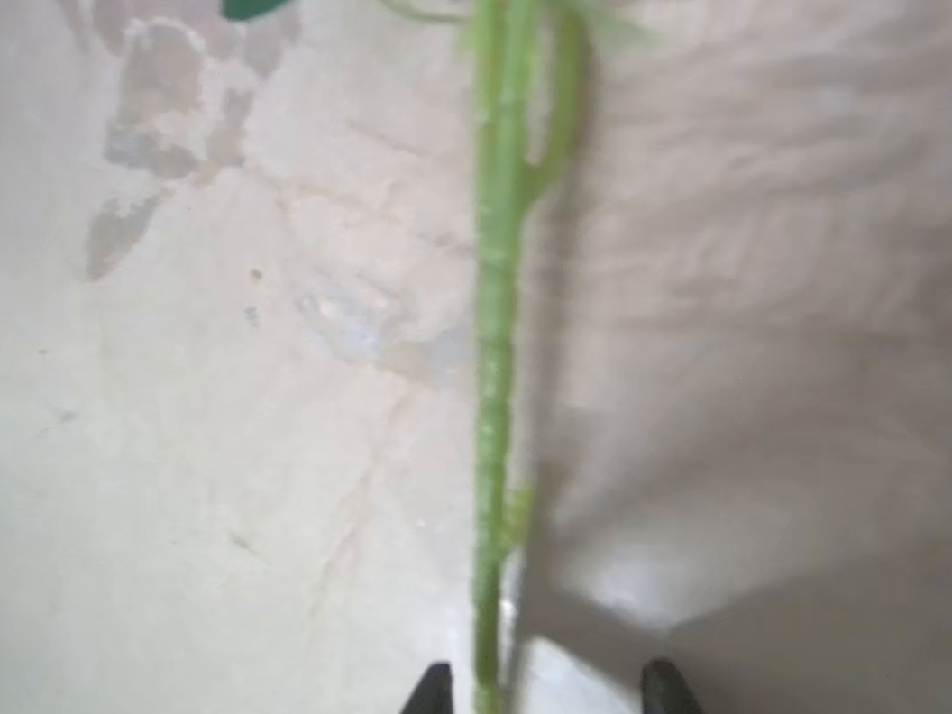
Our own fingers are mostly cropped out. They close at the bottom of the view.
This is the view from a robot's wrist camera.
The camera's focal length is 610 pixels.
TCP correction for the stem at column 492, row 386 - Left by 0.4 in, up by 1.5 in
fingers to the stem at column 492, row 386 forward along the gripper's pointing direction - 1.1 in
